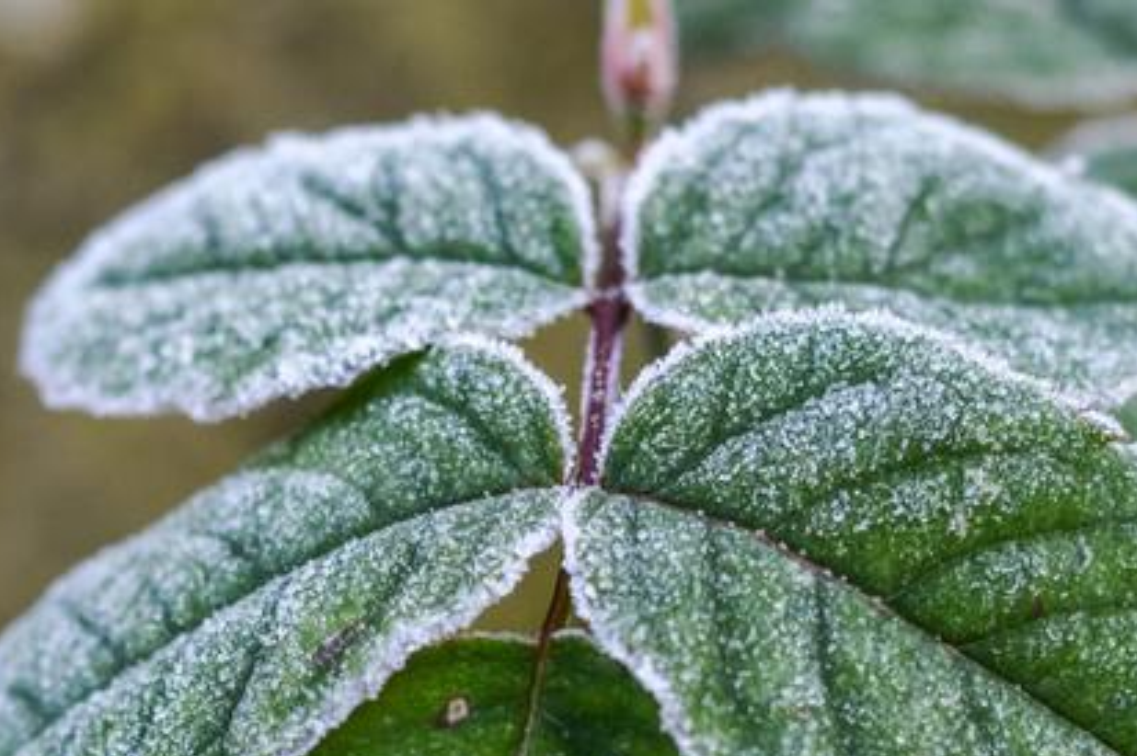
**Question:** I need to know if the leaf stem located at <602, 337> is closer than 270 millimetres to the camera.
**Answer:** yes

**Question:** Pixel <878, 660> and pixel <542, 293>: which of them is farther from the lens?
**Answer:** pixel <542, 293>

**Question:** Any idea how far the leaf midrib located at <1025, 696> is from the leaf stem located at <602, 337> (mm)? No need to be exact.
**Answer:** 31 millimetres

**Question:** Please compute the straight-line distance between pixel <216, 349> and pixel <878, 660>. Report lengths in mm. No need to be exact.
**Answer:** 39 millimetres

